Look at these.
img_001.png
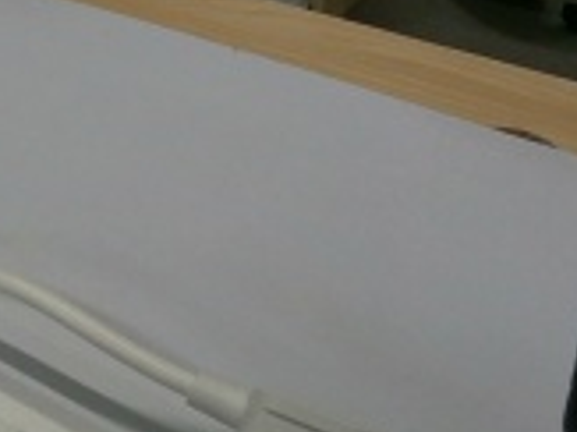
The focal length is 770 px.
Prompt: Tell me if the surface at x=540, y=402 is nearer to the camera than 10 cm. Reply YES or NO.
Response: NO.

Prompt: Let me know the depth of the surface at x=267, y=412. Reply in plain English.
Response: The surface at x=267, y=412 is at a depth of 20.8 cm.

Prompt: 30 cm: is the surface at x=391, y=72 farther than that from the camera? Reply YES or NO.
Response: YES.

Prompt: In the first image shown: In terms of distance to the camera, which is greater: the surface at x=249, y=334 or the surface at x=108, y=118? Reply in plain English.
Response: Looking at the surface at x=249, y=334 and the surface at x=108, y=118, the one further back is the surface at x=108, y=118.

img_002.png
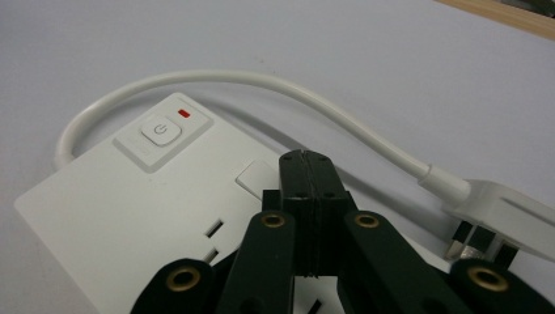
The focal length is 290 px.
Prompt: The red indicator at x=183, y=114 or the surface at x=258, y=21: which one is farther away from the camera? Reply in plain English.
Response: Comparing the red indicator at x=183, y=114 with the surface at x=258, y=21, the object at greater depth is the surface at x=258, y=21.

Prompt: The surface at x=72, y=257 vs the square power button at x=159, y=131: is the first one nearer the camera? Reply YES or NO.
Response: YES.

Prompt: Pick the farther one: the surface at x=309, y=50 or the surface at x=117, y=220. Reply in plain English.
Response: Of the surface at x=309, y=50 and the surface at x=117, y=220, the one sitting further away is the surface at x=309, y=50.

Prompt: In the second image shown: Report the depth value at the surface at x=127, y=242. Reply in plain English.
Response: Seen from the camera, the surface at x=127, y=242 lies at a depth of 10.1 cm.

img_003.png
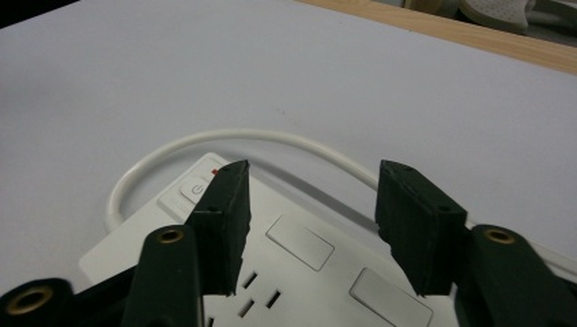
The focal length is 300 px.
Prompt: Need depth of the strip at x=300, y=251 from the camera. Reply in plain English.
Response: From where the picture was taken, the strip at x=300, y=251 is about 12.9 cm away.

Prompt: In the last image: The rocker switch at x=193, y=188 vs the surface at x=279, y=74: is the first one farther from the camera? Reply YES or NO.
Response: NO.

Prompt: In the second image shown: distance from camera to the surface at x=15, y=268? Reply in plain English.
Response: The camera sees the surface at x=15, y=268 at a depth of 11.8 cm.

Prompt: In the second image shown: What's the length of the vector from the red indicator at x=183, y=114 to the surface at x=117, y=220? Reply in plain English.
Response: From the red indicator at x=183, y=114 to the surface at x=117, y=220 it is 5.5 cm.

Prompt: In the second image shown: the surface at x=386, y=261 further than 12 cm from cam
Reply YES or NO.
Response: NO.

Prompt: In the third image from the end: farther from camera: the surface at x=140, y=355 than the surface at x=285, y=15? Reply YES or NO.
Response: NO.

